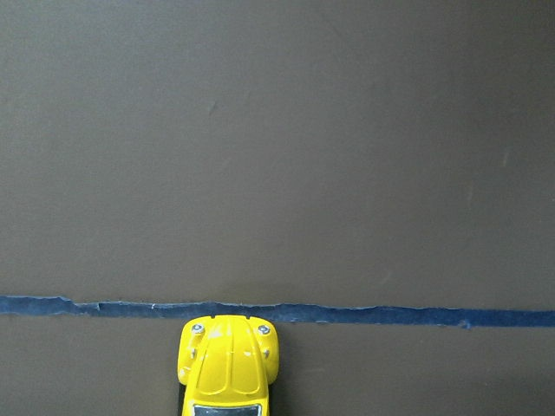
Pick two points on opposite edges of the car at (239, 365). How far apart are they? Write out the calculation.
True size ≈ 4.7 cm
Edges: (177, 365), (278, 365)
Size in the image = 278 - 177 = 101 px
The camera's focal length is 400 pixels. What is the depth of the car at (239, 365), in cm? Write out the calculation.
Distance from the camera = focal length · true size / size in the image = 400 · 4.7 / 101 = 18.6 cm
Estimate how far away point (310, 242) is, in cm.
21.9
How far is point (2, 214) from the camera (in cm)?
19.7
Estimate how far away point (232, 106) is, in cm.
21.9
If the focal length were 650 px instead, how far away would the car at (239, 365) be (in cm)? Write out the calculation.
Distance from the camera = focal length · true size / size in the image = 650 · 4.7 / 101 = 30.2 cm
